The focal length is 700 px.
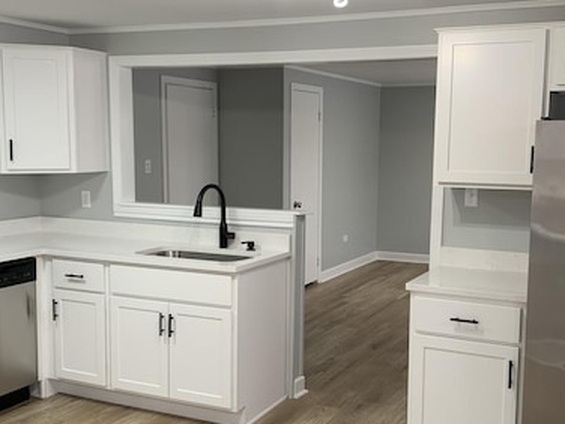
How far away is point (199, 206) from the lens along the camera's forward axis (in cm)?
429

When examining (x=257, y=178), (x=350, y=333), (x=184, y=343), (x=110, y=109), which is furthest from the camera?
(x=257, y=178)

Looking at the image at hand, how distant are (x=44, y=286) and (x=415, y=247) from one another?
5.47 meters

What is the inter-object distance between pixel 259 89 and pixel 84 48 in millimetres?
2323

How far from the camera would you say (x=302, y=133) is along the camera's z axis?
7.11 metres

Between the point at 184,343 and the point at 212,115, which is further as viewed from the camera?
the point at 212,115

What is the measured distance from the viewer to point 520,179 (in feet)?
10.5

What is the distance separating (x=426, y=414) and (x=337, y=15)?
7.22ft

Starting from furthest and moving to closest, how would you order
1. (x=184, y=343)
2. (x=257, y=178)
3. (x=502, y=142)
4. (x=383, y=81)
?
1. (x=383, y=81)
2. (x=257, y=178)
3. (x=184, y=343)
4. (x=502, y=142)

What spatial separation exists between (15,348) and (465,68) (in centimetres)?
291

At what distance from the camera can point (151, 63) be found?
4621mm

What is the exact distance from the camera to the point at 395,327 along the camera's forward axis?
5.83 meters

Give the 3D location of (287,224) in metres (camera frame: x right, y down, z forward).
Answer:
(0.03, 0.08, 4.17)

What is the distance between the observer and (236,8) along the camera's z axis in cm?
392

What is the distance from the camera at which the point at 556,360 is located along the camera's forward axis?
2815mm

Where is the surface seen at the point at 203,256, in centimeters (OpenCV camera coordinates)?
(-48, 27, 436)

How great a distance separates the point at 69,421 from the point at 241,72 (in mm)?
3959

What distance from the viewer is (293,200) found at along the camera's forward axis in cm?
702

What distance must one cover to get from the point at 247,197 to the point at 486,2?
3812 millimetres

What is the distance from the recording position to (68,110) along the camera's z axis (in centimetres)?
444

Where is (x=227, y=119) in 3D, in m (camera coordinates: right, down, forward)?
(-0.53, -0.91, 7.04)

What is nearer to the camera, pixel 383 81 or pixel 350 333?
pixel 350 333

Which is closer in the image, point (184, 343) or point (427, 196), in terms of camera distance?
point (184, 343)
